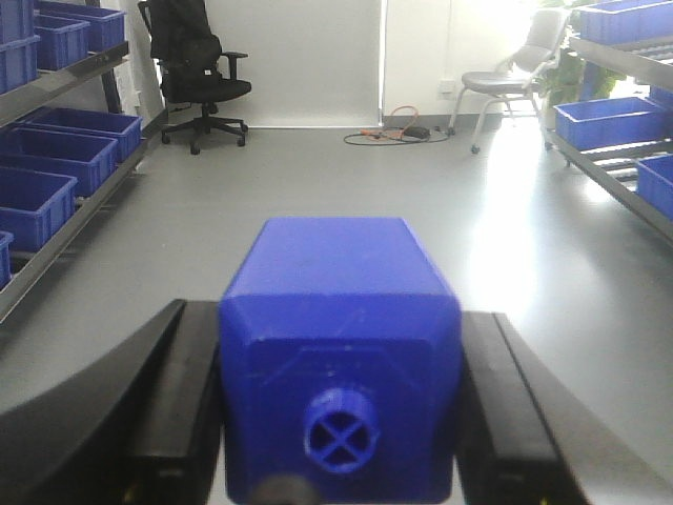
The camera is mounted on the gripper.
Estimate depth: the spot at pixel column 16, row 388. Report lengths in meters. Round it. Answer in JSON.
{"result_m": 1.5}
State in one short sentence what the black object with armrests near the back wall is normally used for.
It is normally used for sitting on.
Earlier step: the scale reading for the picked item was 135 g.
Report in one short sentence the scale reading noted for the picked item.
The scale reading for the picked item was 135 g.
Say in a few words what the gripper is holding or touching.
A blue block-like object
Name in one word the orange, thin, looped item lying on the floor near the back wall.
Cable
